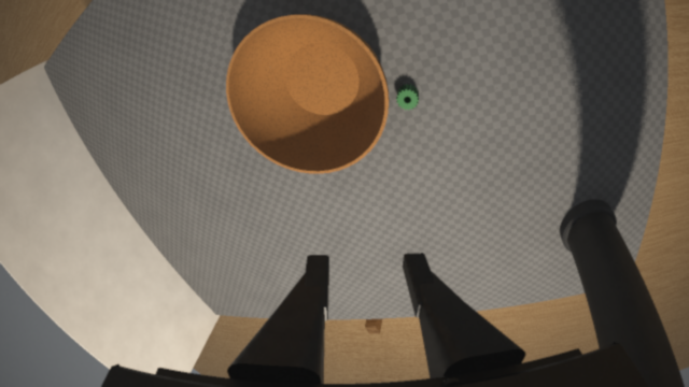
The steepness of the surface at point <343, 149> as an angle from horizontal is 69°.
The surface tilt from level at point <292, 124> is 51°.
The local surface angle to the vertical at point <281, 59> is 45°.
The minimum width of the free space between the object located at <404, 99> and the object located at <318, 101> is 19 mm.
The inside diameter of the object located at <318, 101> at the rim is 158 mm.
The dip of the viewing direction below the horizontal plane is 51°.
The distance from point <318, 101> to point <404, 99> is 101 mm.
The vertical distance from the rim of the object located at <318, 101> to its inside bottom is 68 mm.
